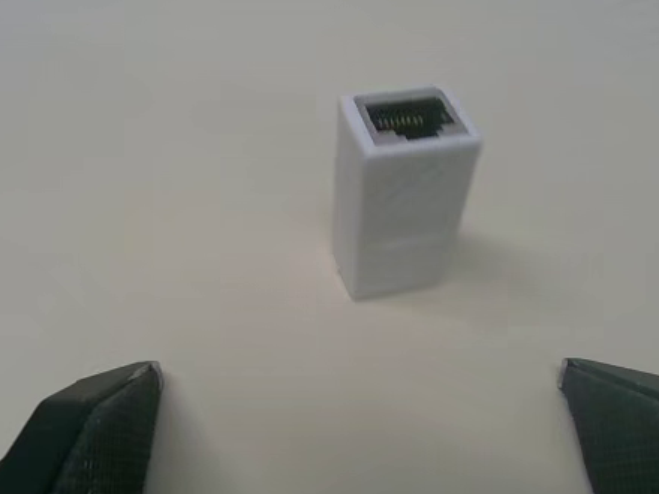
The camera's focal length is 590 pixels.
Tell me the actual length of the small white boxy plastic coupler.
[A] 0.037 m [B] 0.026 m
[A] 0.037 m
The small white boxy plastic coupler: how wide?
0.023 m
